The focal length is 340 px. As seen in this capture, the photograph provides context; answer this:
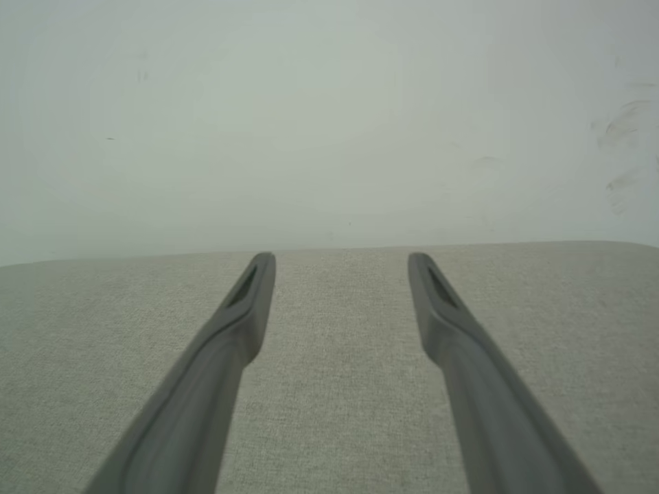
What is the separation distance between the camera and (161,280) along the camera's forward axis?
1.432 ft

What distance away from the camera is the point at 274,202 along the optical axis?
615 mm

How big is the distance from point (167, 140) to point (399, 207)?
423 mm

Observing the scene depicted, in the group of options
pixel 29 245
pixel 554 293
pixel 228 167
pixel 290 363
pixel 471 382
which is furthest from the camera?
pixel 29 245

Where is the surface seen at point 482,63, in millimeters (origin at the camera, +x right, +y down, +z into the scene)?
(219, -264, 468)

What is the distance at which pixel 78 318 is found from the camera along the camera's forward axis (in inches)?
14.64

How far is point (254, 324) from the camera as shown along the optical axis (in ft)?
0.272

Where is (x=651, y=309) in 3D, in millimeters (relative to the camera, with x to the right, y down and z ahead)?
(290, 56, 285)

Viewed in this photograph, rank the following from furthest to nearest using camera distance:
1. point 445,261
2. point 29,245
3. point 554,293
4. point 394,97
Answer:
point 29,245
point 394,97
point 445,261
point 554,293

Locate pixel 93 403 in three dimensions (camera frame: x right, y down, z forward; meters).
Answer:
(-0.185, 0.123, 0.263)

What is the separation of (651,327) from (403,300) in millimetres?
209

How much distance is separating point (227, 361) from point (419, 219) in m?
0.555

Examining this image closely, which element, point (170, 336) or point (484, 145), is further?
point (484, 145)

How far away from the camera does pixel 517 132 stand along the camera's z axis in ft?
1.648

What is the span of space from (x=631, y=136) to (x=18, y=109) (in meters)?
1.043

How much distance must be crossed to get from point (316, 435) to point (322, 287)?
0.170 m

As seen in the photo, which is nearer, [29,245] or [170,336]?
[170,336]

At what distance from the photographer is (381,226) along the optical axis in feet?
1.997

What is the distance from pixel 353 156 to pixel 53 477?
1.661 ft

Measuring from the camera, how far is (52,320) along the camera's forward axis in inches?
14.85

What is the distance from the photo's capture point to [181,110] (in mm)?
562

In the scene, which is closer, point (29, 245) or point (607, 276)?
point (607, 276)

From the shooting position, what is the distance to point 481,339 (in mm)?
74
